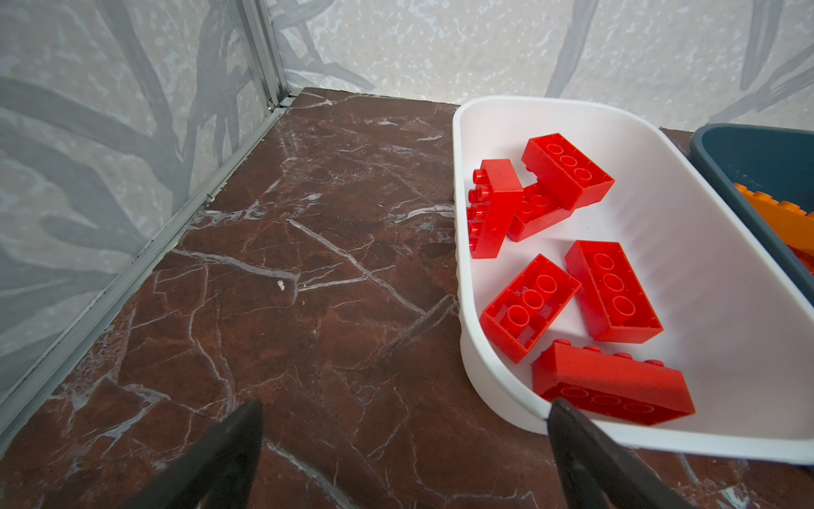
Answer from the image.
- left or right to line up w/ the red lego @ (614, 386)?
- right
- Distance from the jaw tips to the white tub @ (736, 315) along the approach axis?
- 6.3 cm
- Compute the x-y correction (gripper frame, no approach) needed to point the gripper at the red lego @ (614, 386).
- right 10.3 cm; down 2.8 cm
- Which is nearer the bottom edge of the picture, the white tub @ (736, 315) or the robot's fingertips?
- the robot's fingertips
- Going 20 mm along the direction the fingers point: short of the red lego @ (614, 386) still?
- yes
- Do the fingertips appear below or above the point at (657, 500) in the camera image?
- above
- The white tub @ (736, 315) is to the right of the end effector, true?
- yes
